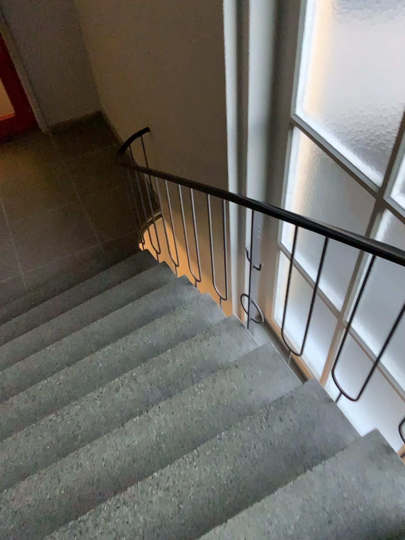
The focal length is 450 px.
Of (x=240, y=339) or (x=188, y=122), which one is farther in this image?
(x=188, y=122)

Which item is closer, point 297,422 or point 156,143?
point 297,422

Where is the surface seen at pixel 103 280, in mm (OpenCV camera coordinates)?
(-788, 130, 3627)

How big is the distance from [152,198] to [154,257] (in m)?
0.50

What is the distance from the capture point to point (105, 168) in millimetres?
4875

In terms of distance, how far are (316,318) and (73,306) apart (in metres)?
1.81

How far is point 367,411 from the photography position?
2.40 m

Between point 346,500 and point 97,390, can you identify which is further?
point 97,390

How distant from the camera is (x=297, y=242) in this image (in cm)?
253

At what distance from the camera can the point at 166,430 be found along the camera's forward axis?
200cm

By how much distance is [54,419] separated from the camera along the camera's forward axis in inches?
89.6

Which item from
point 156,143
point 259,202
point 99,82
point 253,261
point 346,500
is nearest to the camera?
point 346,500

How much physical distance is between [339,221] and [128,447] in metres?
1.41

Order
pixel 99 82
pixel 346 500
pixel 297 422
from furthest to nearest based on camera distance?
pixel 99 82, pixel 297 422, pixel 346 500

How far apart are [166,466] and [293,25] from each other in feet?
6.10

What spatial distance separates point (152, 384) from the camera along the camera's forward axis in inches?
90.7

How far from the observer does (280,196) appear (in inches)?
97.3

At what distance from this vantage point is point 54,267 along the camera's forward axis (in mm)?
3996

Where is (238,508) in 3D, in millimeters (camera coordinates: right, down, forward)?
(133, 881, 1631)

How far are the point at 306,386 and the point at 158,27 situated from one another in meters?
2.10

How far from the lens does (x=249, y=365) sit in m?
2.18

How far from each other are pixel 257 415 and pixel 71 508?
836 millimetres

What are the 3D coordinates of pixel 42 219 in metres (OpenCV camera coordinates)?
(-1.57, -0.44, 4.46)
